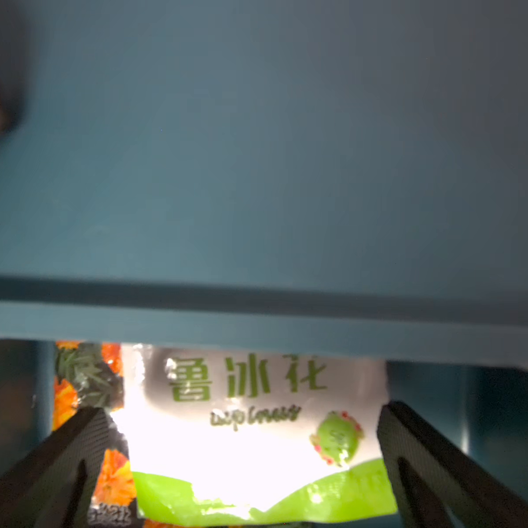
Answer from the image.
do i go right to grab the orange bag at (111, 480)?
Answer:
No.
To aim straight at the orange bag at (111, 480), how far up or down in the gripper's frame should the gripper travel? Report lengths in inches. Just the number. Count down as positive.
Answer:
+2
